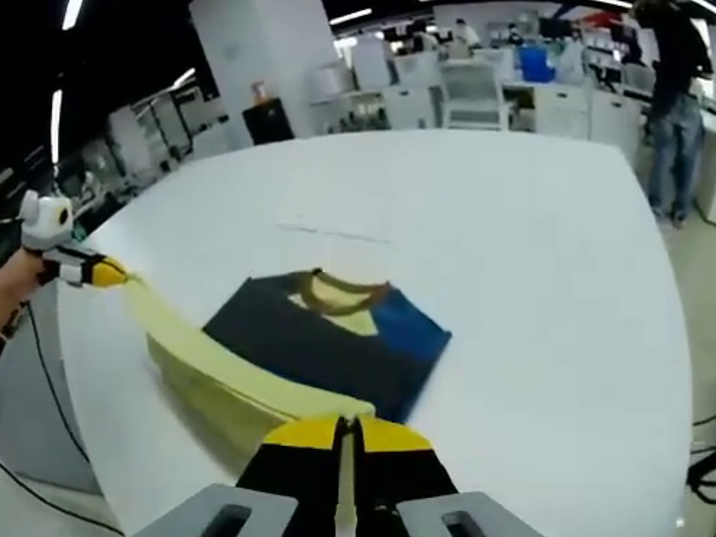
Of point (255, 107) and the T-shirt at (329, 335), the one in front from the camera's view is the T-shirt at (329, 335).
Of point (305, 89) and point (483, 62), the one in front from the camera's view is point (483, 62).
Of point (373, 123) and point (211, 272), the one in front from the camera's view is point (211, 272).
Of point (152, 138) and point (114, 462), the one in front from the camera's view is point (114, 462).
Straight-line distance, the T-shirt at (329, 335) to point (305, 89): 2.9 metres.
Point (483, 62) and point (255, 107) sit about 2.0 metres from each other.
